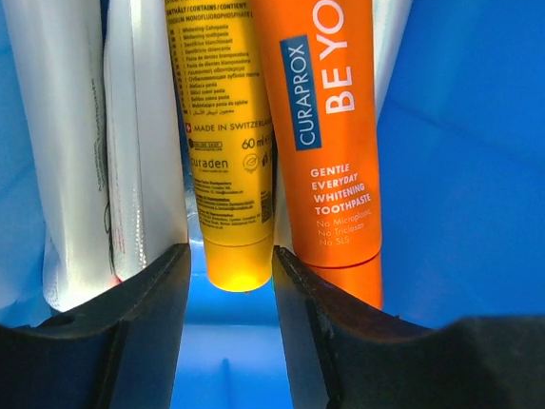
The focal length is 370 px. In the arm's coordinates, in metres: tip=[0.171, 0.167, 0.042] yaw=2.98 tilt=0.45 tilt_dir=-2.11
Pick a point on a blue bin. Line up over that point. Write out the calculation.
Blue bin: pixel (472, 78)
Spot straight below the gripper: (229, 254)
Error right in the picture ≈ 0.064 m
Error up in the picture ≈ 0.069 m
Picture right, in the arm's axes = (cos(yaw), sin(yaw)) = (cos(2.98), sin(2.98)) = (-0.987, 0.161)
Picture up, in the arm's axes = (-sin(yaw), cos(yaw)) = (-0.161, -0.987)
Move = error right * picture right + error up * picture up = 0.064 * (-0.987, 0.161) + 0.069 * (-0.161, -0.987) = (-0.074, -0.058) m
Goal = tip + move = (0.171, 0.167) + (-0.074, -0.058) = (0.097, 0.109) m
Length of the move = sqrt((-0.074)^2 + (-0.058)^2) = 0.094 m
Lined up to begin with (within 0.02 m)? 0.094 >= 0.02, so no
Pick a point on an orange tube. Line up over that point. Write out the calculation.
Orange tube: pixel (313, 25)
Spot straight below the gripper: (229, 254)
Error right in the picture ≈ 0.017 m
Error up in the picture ≈ 0.082 m
Picture right, in the arm's axes = (cos(yaw), sin(yaw)) = (cos(2.98), sin(2.98)) = (-0.987, 0.161)
Picture up, in the arm's axes = (-sin(yaw), cos(yaw)) = (-0.161, -0.987)
Move = error right * picture right + error up * picture up = 0.017 * (-0.987, 0.161) + 0.082 * (-0.161, -0.987) = (-0.030, -0.078) m
Goal = tip + move = (0.171, 0.167) + (-0.030, -0.078) = (0.141, 0.089) m
Length of the move = sqrt((-0.030)^2 + (-0.078)^2) = 0.084 m
Lined up to begin with (within 0.02 m)? 0.084 >= 0.02, so no
